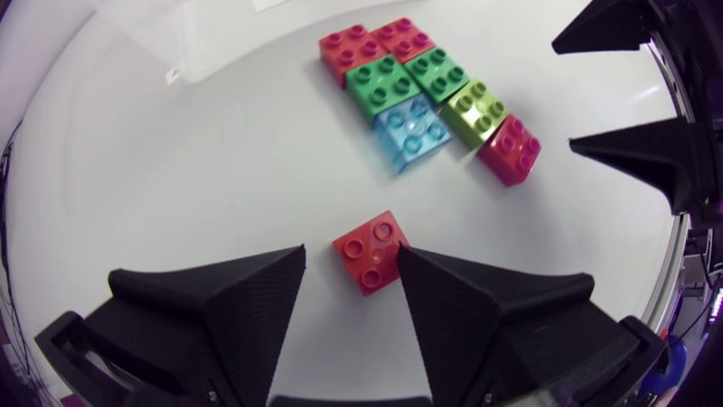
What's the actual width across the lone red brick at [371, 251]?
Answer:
3.2 cm
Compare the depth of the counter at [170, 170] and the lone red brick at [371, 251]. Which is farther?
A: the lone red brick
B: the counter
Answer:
B
